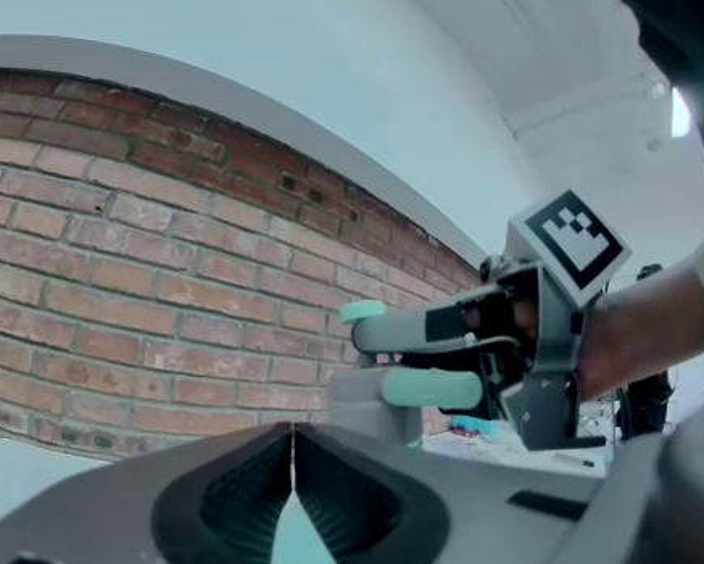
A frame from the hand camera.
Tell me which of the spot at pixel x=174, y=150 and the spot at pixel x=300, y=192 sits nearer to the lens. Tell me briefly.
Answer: The spot at pixel x=174, y=150 is nearer the lens.
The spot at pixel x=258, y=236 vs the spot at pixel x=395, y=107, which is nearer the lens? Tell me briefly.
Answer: The spot at pixel x=258, y=236 is nearer the lens.
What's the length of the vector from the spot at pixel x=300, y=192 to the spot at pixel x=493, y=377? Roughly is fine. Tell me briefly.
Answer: Just about 0.52 meters.
